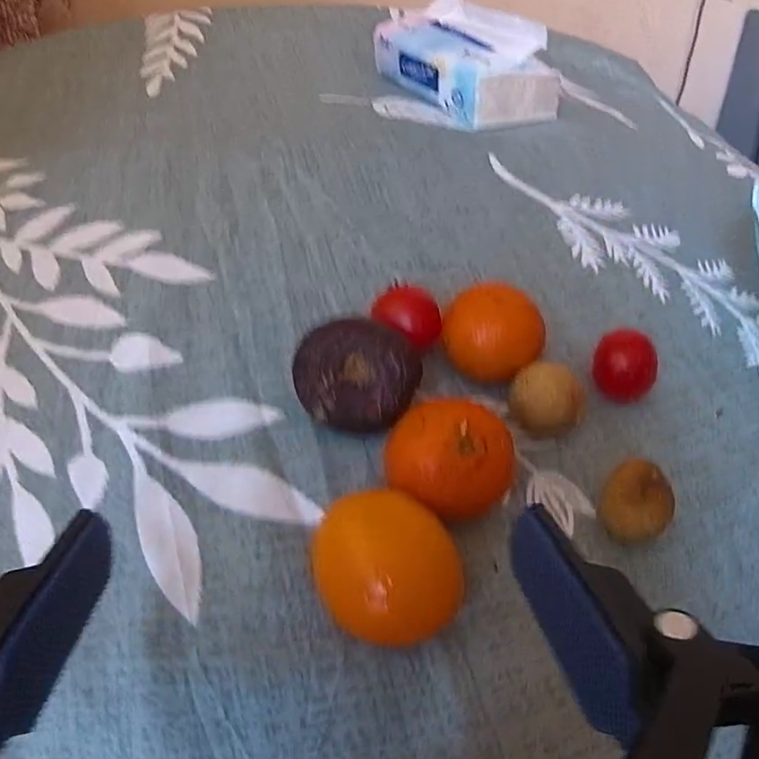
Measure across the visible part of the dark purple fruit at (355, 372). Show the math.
True size ≈ 3.7 cm
Edge pixels: (333, 427), (376, 322)
Apparent size = √((376 − 333)² + (427 − 322)²) = 113 px
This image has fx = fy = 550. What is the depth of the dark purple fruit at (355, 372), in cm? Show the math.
Depth = focal length × true size ÷ apparent size = 550 × 3.7 ÷ 113 = 18.0 cm
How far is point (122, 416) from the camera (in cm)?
18.5
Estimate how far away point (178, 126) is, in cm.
33.0
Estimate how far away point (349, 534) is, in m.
0.131
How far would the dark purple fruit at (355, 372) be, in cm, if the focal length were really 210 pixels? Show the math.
Depth = focal length × true size ÷ apparent size = 210 × 3.7 ÷ 113 = 6.9 cm
